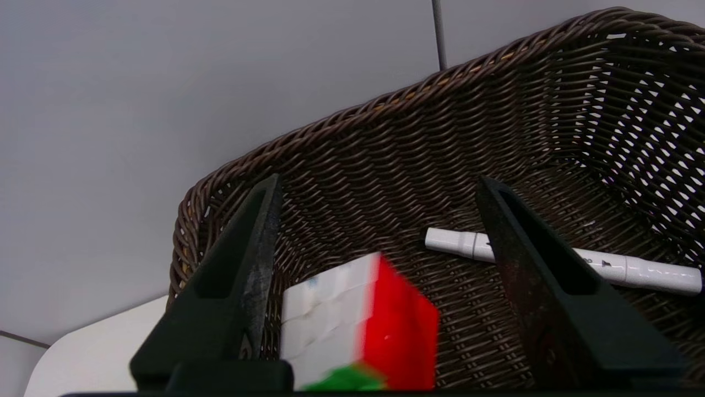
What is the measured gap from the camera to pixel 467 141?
0.792 feet

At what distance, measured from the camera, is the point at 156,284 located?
0.30 m

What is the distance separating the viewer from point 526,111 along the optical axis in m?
0.24

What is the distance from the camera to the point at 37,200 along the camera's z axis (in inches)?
8.68

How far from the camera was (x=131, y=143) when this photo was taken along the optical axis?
20.7 centimetres

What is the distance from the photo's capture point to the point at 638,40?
19.7cm

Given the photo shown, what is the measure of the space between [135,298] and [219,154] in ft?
0.58

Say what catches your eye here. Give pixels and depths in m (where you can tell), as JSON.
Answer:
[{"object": "white marker", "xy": [633, 270], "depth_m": 0.197}, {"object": "puzzle cube", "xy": [358, 325]}]

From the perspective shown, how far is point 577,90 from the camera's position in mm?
229

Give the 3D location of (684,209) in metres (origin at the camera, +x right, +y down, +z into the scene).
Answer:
(0.190, 0.008, 0.199)

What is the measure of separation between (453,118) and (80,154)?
22.6cm

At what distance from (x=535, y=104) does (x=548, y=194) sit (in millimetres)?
65

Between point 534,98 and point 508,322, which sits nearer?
point 508,322

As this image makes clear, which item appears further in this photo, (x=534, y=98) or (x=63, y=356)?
(x=63, y=356)

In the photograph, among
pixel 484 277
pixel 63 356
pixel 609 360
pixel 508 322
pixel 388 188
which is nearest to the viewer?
pixel 609 360

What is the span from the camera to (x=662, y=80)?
0.633ft

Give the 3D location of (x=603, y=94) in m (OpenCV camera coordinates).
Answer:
(0.162, -0.065, 0.225)

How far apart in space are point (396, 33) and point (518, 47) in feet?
0.25
